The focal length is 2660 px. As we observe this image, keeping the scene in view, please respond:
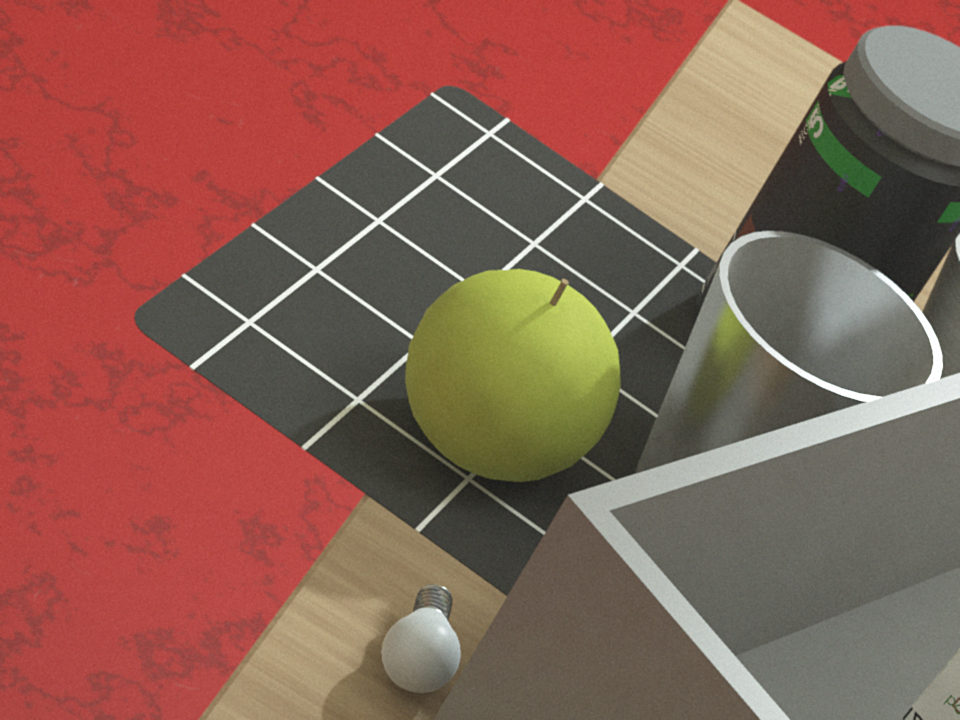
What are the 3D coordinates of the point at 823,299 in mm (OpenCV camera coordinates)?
(123, -22, 951)

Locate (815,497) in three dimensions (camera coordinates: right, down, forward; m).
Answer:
(0.106, 0.044, 0.842)

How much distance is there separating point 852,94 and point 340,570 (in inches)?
10.50

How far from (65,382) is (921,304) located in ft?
3.191

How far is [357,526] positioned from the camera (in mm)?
882

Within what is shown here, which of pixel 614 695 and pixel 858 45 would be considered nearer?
pixel 614 695

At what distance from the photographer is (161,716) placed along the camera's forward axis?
176.2 centimetres

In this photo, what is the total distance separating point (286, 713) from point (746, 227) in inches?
12.19

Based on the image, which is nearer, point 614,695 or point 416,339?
point 614,695

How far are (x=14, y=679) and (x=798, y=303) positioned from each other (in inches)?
36.04

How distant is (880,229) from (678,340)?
0.327 feet

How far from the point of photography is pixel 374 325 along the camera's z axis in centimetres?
96.4

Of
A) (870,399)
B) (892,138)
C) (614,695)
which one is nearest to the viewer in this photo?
(614,695)

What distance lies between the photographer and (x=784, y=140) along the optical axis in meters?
1.182

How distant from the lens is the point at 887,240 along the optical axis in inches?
38.53

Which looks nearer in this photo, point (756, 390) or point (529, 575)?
point (529, 575)

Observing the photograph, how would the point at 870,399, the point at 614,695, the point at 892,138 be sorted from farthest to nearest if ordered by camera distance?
the point at 892,138
the point at 870,399
the point at 614,695

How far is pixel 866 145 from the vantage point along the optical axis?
962 mm

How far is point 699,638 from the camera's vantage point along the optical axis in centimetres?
72.0

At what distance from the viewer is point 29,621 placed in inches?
69.94

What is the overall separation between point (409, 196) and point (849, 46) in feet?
6.193

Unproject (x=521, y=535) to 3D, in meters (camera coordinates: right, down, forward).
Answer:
(0.014, 0.060, 0.911)

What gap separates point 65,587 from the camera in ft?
5.946
